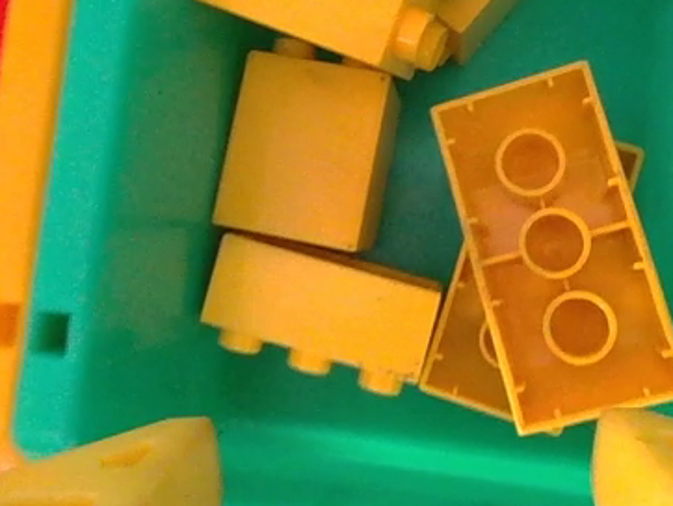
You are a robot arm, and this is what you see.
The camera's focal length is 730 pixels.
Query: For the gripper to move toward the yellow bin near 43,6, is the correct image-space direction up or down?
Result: up
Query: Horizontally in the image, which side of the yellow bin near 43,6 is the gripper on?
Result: right
